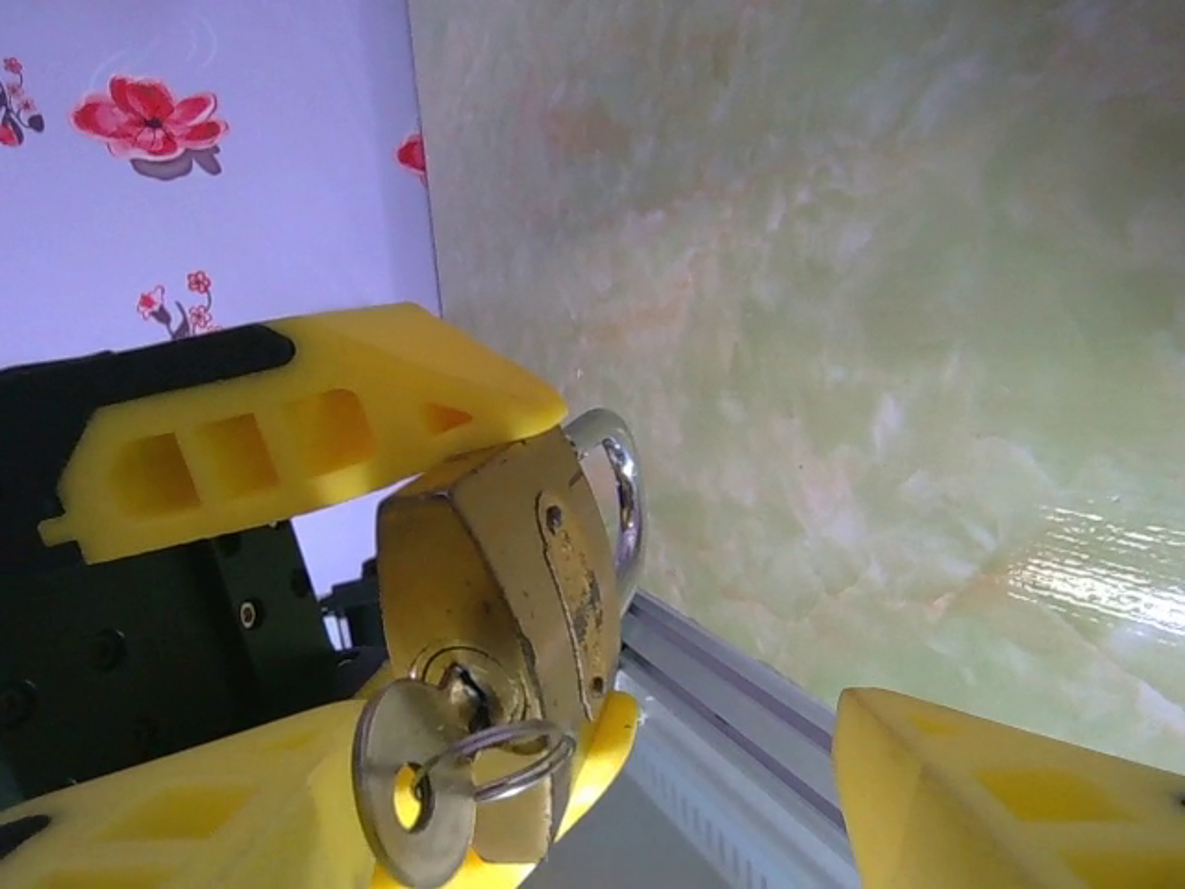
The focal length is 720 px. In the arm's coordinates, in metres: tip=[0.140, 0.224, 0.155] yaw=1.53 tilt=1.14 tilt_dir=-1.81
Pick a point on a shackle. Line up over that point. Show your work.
Shackle: pixel (621, 491)
Going straight down, the gripper lands at: (611, 728)
Gap right in the picture ~ -0.045 m
Gap up in the picture ~ 0.015 m
Picture right, in the arm's axes = (cos(yaw), sin(yaw)) = (cos(1.53), sin(1.53)) = (0.041, 0.999)
Picture up, in the arm's axes = (-sin(yaw), cos(yaw)) = (-0.999, 0.041)
Move = gap right * picture right + gap up * picture up = -0.045 * (0.041, 0.999) + 0.015 * (-0.999, 0.041) = (-0.017, -0.044) m
New position = tip + move = (0.140, 0.224) + (-0.017, -0.044) = (0.123, 0.180) m
Length of the move = sqrt((-0.017)**2 + (-0.044)**2) = 0.047 m
Lined up before moving (within 0.02 m)? 0.047 >= 0.02, so no
